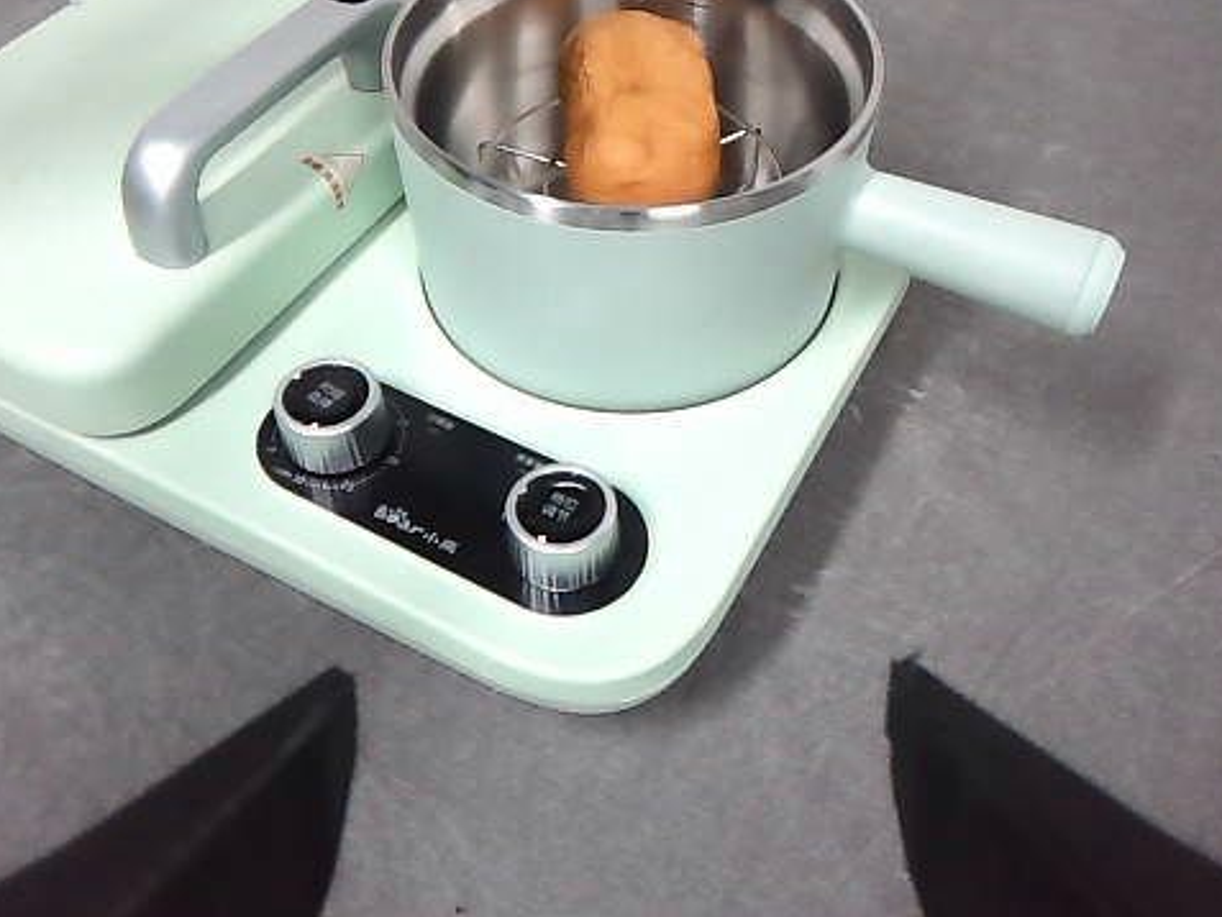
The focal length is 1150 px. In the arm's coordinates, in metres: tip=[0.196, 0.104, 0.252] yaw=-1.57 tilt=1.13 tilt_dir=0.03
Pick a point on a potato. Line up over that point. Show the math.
Potato: at (641, 103)
Where the gripper would land: below the picture
Error right in the picture: about 0.000 m
Error up in the picture: about 0.253 m
Picture right, in the arm's axes = (cos(yaw), sin(yaw)) = (cos(-1.57), sin(-1.57)) = (0.001, -1.000)
Picture up, in the arm's axes = (-sin(yaw), cos(yaw)) = (1.000, 0.001)
Move = error right * picture right + error up * picture up = 0.000 * (0.001, -1.000) + 0.253 * (1.000, 0.001) = (0.253, 0.000) m
Goal = tip + move = (0.196, 0.104) + (0.253, 0.000) = (0.449, 0.104) m
Length of the move = sqrt(0.253^2 + 0.000^2) = 0.253 m
Already lined up (within 0.02 m)? 0.253 >= 0.02, so no
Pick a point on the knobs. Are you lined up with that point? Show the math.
Knobs: at (559, 531)
Where the gripper would land: below the picture
Error right in the picture: about -0.026 m
Error up in the picture: about 0.143 m
Picture right, in the arm's axes = (cos(yaw), sin(yaw)) = (cos(-1.57), sin(-1.57)) = (0.001, -1.000)
Picture up, in the arm's axes = (-sin(yaw), cos(yaw)) = (1.000, 0.001)
Move = error right * picture right + error up * picture up = -0.026 * (0.001, -1.000) + 0.143 * (1.000, 0.001) = (0.143, 0.026) m
Goal = tip + move = (0.196, 0.104) + (0.143, 0.026) = (0.339, 0.130) m
Length of the move = sqrt(0.143^2 + 0.026^2) = 0.145 m
Lined up (within 0.02 m)? 0.145 >= 0.02, so no
